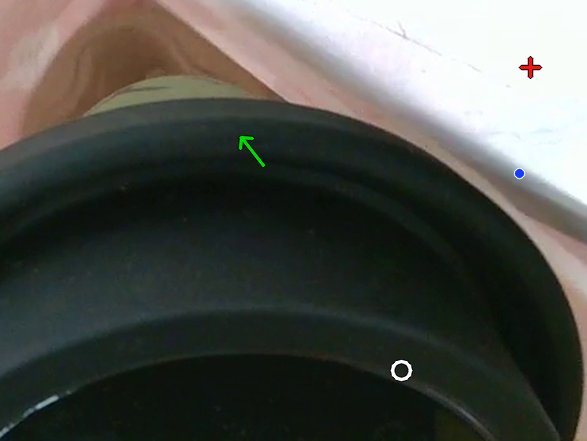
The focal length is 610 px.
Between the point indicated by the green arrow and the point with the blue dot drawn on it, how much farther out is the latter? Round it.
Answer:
23 centimeters
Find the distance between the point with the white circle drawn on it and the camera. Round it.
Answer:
5 centimeters
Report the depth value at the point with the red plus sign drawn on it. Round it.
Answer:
28 centimeters
